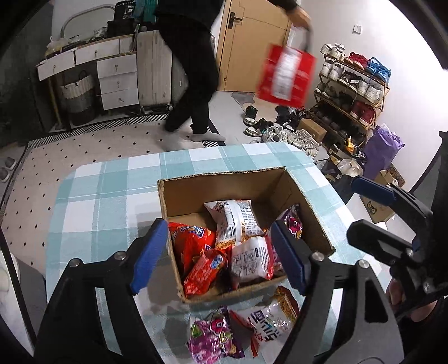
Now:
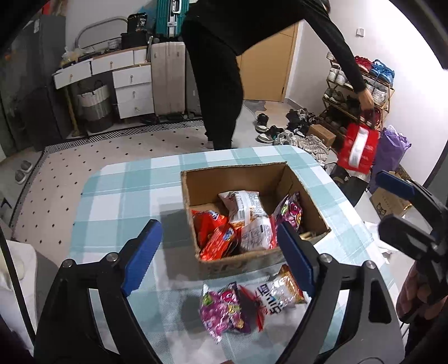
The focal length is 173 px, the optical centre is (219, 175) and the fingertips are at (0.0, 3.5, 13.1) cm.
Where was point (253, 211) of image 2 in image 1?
[245, 227]
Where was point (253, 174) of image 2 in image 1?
[245, 181]
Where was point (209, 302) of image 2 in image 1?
[197, 333]
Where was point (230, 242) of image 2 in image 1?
[219, 270]
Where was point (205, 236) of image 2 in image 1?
[190, 259]
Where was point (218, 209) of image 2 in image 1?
[204, 221]
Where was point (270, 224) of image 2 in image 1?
[266, 245]
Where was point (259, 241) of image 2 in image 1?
[253, 267]
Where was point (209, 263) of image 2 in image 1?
[194, 301]
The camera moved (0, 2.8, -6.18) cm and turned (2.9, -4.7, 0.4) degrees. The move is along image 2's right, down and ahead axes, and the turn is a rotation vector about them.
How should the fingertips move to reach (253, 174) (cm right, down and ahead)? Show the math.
Match in image 1: (245, 181)
Lens distortion: small
Without the rotation = (245, 181) rotated by (-2.9, 4.7, -0.4) degrees = (260, 190)
Disparity in y = 190 − 174 = 16 px
Pixels from centre = 190 − 175 = 15 px
Depth = (focal length × move down − pixels from centre × move ahead) / disparity = (173 × 2.8 − 15 × (-6.18)) / 16 = (484.4 − (-92.7)) / 16 = 577.1 / 16 = 36.1 cm
Right of the camera = (x − centre x) × depth / focal length = (253 − 219) × 36.1 / 173 = 7.1 cm
Down from the camera = (y − centre y) × depth / focal length = (174 − 175) × 36.1 / 173 = -0.2 cm
From the fingertips = (right, down, depth) − fingertips = (7.1, -0.2, 36.1) − (0.0, 3.5, 13.1) = (7.1, -3.7, 23.0) cm
Between the fingers? no
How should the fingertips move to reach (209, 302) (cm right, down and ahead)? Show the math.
Match in image 1: (197, 333)
Lens distortion: too large to triangulate
Estimated depth ≈ 20.7 cm
Right of the camera ≈ -1.6 cm
Down from the camera ≈ 18.9 cm
From the fingertips = (right, down, depth) − fingertips = (-1.6, 18.9, 20.7) − (0.0, 3.5, 13.1) = (-1.6, 15.4, 7.6) cm
Between the fingers? no
